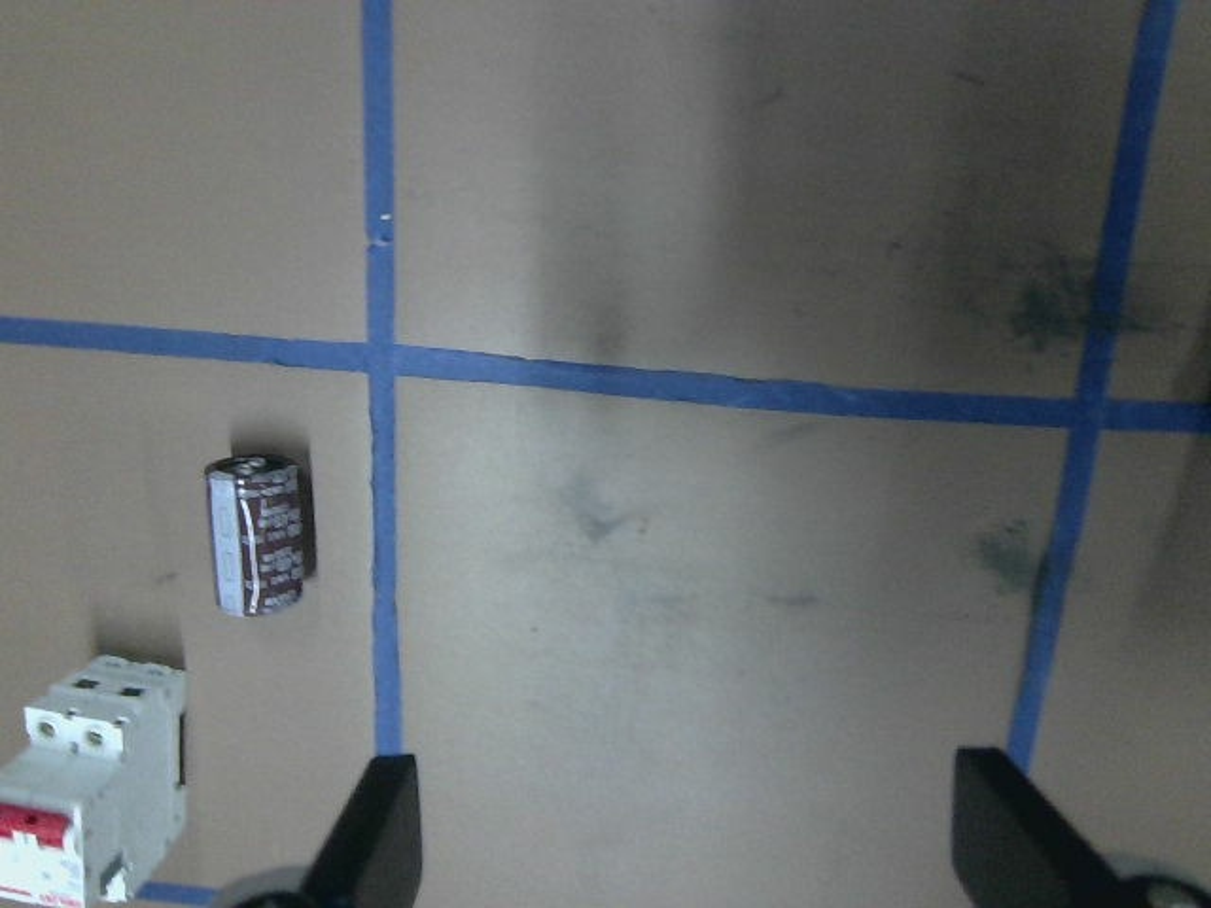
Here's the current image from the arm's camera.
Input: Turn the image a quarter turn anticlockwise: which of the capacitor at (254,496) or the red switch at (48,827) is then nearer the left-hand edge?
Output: the capacitor
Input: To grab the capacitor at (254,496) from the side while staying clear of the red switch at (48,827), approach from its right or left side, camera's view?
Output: right
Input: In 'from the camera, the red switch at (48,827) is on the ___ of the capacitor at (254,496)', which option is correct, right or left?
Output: left
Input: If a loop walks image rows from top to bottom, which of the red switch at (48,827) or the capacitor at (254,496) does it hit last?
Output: the red switch
